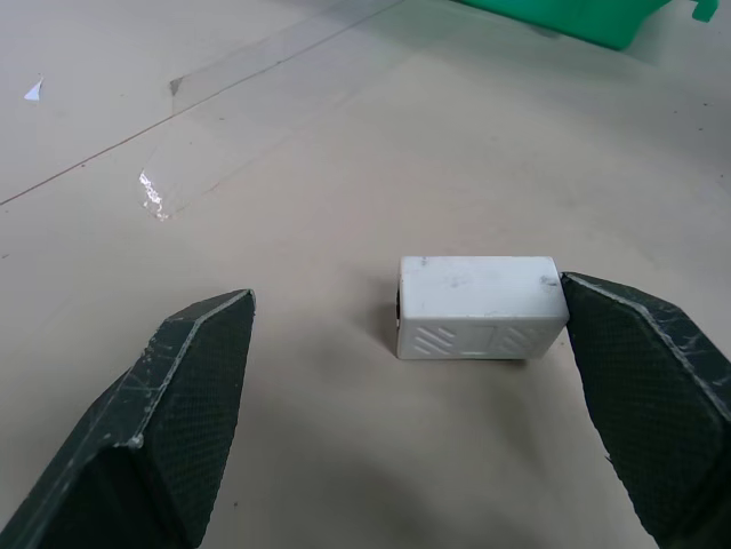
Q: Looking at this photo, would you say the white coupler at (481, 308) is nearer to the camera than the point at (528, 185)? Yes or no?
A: Yes
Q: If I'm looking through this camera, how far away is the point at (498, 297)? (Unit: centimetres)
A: 9.5 centimetres
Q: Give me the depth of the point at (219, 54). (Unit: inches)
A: 8.0 inches
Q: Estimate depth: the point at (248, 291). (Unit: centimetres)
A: 10.1 centimetres
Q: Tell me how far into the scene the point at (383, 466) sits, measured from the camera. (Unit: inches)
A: 3.6 inches
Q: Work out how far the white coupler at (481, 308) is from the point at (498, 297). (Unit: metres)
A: 0.005 metres
